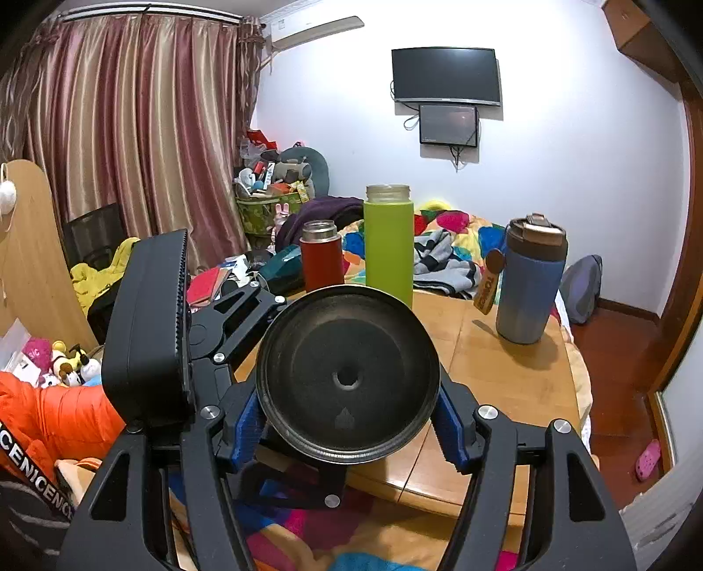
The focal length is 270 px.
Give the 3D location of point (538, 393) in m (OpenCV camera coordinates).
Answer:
(0.206, 0.109, 0.220)

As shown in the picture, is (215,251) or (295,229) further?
(215,251)

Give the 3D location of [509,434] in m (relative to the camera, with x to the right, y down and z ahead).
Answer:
(0.049, 0.042, 0.062)

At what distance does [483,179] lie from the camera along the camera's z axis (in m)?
1.556

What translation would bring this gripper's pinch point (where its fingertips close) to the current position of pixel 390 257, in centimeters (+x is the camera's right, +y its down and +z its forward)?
(5.3, -7.8, 19.1)

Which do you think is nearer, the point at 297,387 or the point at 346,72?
the point at 297,387

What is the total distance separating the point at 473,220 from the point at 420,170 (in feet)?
3.158

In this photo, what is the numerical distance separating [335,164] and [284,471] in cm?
220.0

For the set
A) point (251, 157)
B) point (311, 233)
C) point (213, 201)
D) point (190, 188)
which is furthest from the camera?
point (251, 157)

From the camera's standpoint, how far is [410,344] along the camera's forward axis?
4.04 inches

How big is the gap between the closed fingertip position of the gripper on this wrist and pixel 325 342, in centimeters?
3.2

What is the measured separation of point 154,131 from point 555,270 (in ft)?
6.982

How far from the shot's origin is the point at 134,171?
1259 millimetres

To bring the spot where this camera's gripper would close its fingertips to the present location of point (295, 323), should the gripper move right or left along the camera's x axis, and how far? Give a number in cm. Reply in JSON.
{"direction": "left", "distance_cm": 2.0}

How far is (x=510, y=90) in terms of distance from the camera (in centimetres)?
115.4

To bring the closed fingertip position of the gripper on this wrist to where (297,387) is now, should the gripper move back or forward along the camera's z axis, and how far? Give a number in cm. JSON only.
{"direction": "back", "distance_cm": 3.1}

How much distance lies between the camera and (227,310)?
0.179m

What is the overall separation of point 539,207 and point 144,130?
2737mm

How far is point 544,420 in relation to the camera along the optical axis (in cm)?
19.0

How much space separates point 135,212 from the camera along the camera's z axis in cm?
136.3

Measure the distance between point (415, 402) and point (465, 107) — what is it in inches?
74.74

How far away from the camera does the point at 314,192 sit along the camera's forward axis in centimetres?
199.2

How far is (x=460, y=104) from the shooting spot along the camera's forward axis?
1.349 m

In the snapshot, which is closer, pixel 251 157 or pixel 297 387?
pixel 297 387

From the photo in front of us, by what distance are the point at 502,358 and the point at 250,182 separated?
2.244 m

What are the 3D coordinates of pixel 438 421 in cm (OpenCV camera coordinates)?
(3.3, 4.6, 8.5)

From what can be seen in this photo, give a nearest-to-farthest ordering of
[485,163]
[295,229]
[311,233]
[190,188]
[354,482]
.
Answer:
[354,482], [311,233], [295,229], [485,163], [190,188]
